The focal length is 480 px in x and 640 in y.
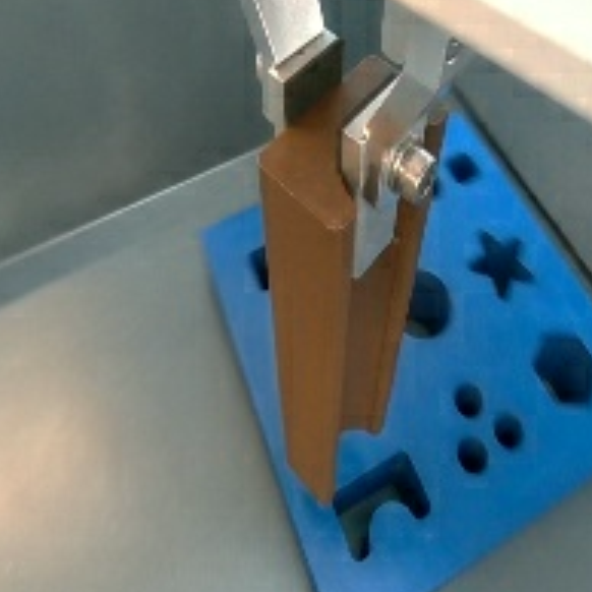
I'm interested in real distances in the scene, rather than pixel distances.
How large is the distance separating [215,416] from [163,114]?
19.8 centimetres

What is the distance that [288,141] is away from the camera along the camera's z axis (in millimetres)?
128

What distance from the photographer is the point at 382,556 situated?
0.257 m

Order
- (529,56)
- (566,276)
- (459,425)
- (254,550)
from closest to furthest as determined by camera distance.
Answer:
(529,56) → (459,425) → (254,550) → (566,276)

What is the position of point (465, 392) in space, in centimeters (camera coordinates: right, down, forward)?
(10.9, 4.7, 30.2)

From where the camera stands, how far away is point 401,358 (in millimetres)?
307

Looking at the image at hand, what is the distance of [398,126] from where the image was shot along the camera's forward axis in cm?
10.9

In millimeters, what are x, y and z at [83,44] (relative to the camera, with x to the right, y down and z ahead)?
(-156, -139, 356)

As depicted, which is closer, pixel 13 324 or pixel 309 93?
pixel 309 93

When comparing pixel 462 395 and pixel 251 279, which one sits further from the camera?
pixel 251 279

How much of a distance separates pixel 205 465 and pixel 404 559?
14.6 centimetres

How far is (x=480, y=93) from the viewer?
18.13 inches

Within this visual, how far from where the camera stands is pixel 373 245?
0.131 m

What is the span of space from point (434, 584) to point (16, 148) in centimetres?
37.4

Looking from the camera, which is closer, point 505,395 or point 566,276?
point 505,395

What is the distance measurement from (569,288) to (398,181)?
273mm

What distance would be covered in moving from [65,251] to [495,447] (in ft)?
1.181

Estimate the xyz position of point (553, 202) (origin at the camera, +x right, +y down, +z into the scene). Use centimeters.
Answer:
(22.4, -6.1, 40.8)

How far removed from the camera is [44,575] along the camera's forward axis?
30.5cm

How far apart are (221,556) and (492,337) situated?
0.687 ft

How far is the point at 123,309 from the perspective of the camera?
1.275 feet

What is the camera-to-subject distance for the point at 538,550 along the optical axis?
301 mm

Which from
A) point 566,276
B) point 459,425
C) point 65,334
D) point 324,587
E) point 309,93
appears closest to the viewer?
point 309,93
